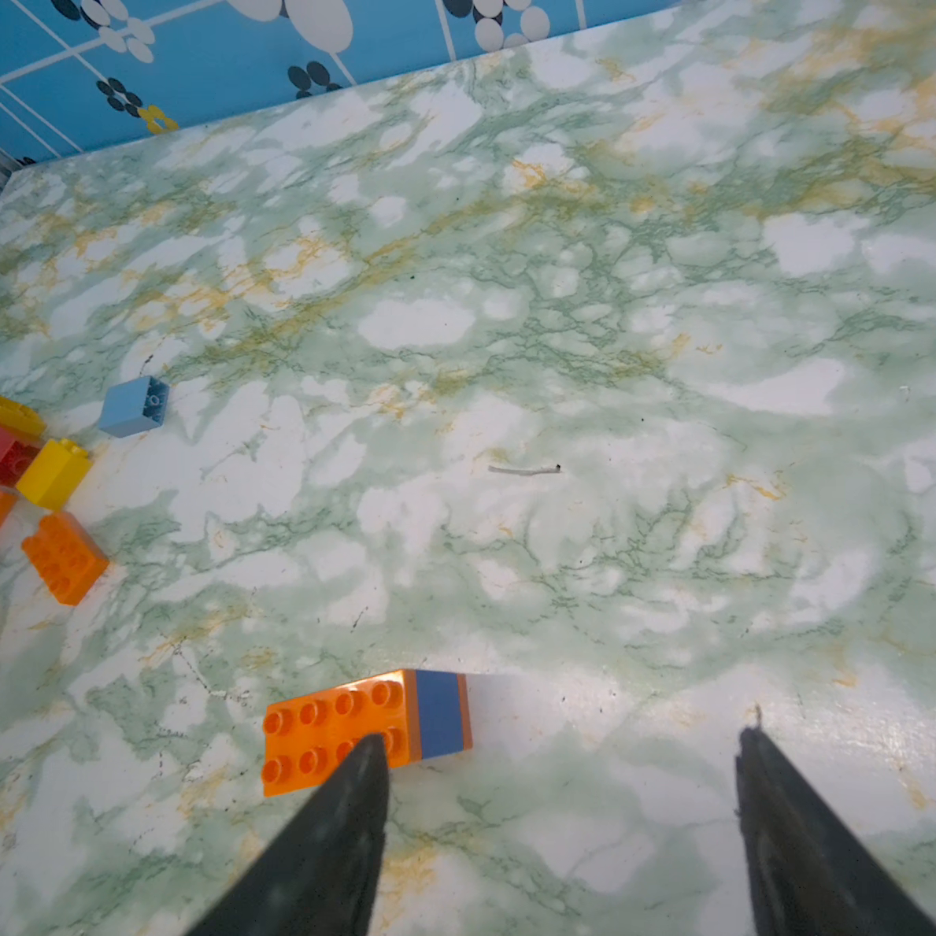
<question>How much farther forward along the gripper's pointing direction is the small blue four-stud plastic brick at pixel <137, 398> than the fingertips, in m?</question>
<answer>0.278 meters</answer>
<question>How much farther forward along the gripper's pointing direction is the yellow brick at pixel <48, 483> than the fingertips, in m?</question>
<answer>0.247 meters</answer>
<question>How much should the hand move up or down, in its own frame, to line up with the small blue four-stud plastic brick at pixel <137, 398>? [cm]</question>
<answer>down: 3.7 centimeters</answer>
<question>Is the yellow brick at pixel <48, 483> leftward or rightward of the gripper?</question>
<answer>left</answer>
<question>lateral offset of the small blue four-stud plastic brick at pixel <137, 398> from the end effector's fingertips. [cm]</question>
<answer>left: 29.0 centimeters</answer>
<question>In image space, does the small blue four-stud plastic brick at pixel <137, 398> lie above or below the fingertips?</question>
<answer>above</answer>
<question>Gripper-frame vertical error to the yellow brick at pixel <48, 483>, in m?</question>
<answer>down: 0.083 meters</answer>
